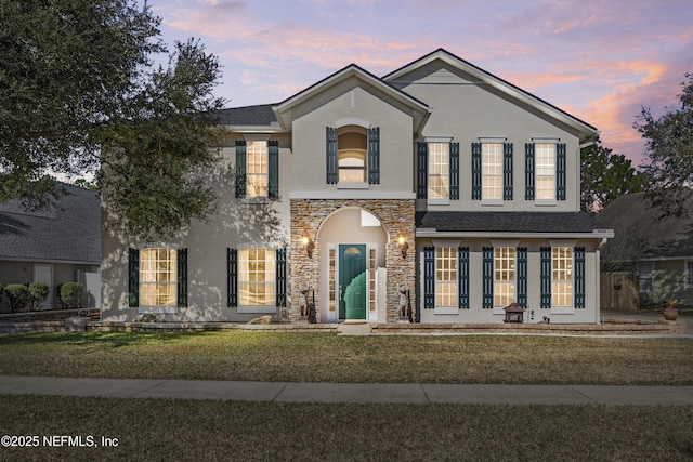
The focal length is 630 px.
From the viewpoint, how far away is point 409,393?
9.39 metres

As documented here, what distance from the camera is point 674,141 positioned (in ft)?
82.6

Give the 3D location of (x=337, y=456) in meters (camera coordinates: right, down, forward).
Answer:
(-0.09, 2.26, 6.35)

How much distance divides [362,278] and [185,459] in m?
14.0

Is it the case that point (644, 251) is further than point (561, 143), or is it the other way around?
point (644, 251)

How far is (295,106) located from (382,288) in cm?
623

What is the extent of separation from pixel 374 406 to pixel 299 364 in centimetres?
383

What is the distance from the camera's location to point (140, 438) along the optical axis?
22.7 feet

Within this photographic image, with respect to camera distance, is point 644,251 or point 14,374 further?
point 644,251

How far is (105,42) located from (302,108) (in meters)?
6.53

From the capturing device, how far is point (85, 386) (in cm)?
979

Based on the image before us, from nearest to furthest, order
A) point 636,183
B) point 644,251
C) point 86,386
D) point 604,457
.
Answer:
point 604,457
point 86,386
point 644,251
point 636,183

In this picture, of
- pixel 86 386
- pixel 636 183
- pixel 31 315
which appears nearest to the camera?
pixel 86 386

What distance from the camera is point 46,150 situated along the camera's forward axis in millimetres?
15320

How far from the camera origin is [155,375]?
1073cm

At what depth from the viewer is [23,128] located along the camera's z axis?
13.0m

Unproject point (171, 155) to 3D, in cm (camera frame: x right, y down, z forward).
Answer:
(-470, -204, 1705)

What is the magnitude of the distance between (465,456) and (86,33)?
37.0 ft

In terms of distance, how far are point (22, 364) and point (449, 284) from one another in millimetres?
12542

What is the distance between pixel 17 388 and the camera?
31.3 feet

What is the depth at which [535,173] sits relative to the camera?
21047 mm

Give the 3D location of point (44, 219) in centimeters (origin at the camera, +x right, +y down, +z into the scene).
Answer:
(-1482, -59, 3114)

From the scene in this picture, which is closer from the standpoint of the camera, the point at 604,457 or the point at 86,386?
the point at 604,457
